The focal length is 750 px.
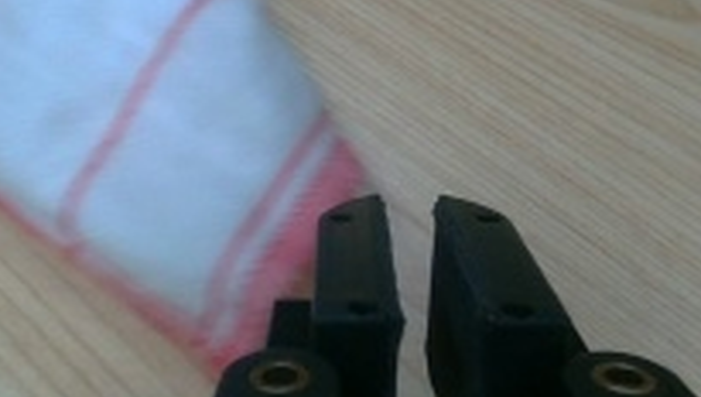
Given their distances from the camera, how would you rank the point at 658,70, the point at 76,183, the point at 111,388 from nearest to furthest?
the point at 111,388 < the point at 76,183 < the point at 658,70

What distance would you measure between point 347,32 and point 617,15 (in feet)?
0.230

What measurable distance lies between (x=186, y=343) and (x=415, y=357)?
45 mm

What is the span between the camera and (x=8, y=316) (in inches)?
5.72

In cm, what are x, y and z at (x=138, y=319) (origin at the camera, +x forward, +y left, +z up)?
(14.7, 4.2, -2.4)

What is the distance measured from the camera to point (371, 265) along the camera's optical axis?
8.7cm

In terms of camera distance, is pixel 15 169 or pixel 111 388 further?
pixel 15 169

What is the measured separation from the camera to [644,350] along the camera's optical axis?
0.492 feet

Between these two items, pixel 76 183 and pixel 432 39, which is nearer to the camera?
pixel 76 183

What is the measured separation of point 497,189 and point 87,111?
9.4 centimetres

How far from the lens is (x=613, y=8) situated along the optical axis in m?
0.195

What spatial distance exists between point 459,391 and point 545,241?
0.086 m

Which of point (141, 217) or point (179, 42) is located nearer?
point (141, 217)

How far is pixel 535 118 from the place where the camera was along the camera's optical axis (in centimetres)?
17.7

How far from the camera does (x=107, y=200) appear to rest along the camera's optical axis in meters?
0.158

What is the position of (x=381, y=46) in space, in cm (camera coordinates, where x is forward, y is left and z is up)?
(18.4, -0.7, 3.7)

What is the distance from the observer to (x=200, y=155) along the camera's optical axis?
0.164m

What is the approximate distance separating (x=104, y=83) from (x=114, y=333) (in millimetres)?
60

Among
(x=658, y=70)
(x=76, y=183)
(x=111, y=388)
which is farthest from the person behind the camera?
(x=658, y=70)

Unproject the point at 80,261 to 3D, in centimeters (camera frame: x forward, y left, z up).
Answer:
(15.2, 5.6, -1.3)

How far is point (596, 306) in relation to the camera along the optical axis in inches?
6.08

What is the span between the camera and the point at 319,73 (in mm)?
179

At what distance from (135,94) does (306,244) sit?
0.055 m
